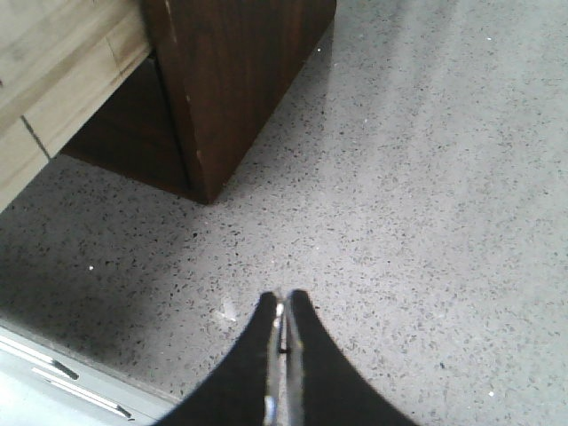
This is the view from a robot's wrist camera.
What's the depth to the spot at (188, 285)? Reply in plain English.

The z-distance from the camera to the spot at (188, 285) is 25.9 cm.

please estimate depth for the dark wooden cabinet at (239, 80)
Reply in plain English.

The dark wooden cabinet at (239, 80) is at a depth of 26.1 cm.

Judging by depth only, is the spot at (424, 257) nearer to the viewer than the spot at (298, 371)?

No.

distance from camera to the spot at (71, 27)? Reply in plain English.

Seen from the camera, the spot at (71, 27) lies at a depth of 15.4 cm.

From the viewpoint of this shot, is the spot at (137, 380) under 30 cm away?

Yes.

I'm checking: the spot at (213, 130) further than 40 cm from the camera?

No.

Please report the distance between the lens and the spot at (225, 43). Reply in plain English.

The range from the camera to the spot at (225, 43) is 23.1 cm.

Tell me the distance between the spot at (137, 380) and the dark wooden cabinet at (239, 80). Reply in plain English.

The estimated distance from the dark wooden cabinet at (239, 80) to the spot at (137, 380) is 17.6 cm.

